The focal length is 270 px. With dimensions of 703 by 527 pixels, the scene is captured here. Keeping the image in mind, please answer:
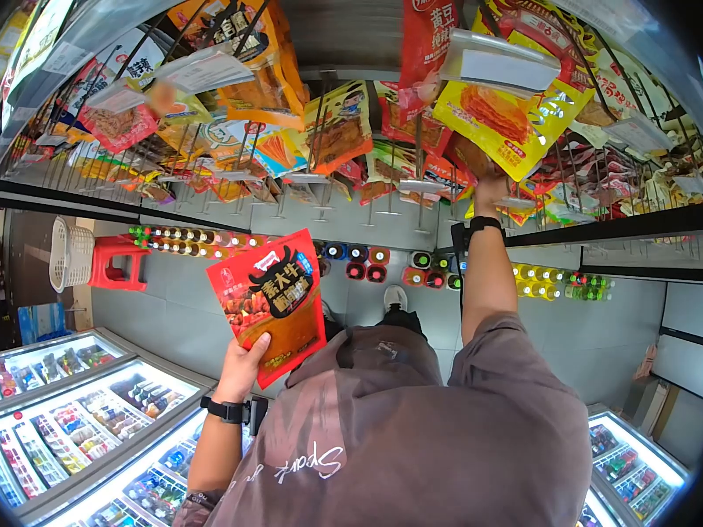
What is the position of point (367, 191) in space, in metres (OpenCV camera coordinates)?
(0.072, -0.315, 1.159)

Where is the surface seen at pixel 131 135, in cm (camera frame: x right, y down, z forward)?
(-50.2, -29.3, 41.0)

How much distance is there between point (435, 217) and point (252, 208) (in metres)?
0.891

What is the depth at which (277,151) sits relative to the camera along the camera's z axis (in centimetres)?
57.2

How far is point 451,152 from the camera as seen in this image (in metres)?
0.636

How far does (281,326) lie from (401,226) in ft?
3.019

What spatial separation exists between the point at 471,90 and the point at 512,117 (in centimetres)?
7.0

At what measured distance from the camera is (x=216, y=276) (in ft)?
1.150

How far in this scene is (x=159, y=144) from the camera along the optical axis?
27.46 inches

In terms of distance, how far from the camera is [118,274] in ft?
5.138

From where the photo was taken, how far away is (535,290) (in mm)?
1166

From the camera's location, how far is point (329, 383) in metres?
0.337

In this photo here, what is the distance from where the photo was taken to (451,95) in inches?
12.89

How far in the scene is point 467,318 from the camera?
1.245 ft

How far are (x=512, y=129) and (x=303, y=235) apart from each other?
1.193 feet

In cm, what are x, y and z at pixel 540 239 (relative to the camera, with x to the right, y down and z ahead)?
(36.6, -4.4, 42.7)

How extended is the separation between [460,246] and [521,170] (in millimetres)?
207

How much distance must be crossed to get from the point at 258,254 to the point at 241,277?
43mm
